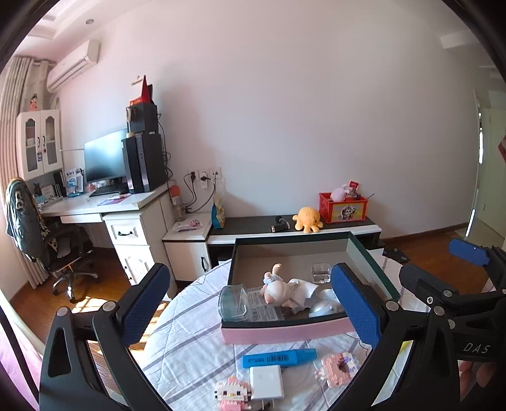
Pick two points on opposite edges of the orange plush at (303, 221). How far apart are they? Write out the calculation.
Physical size ≈ 17.5 cm
Edge pixels: (294, 225), (320, 216)
Apparent size = √((320 - 294)² + (225 - 216)²) = 28 px
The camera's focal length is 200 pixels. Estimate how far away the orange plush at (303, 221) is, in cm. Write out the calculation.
Distance = focal length · physical size / apparent size = 200 · 17.5 / 28 = 125.0 cm
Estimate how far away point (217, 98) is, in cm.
123.2
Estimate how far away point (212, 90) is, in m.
1.212
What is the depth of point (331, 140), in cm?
131.8
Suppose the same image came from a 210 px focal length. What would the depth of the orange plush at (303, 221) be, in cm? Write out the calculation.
Distance = focal length · physical size / apparent size = 210 · 17.5 / 28 = 131.2 cm
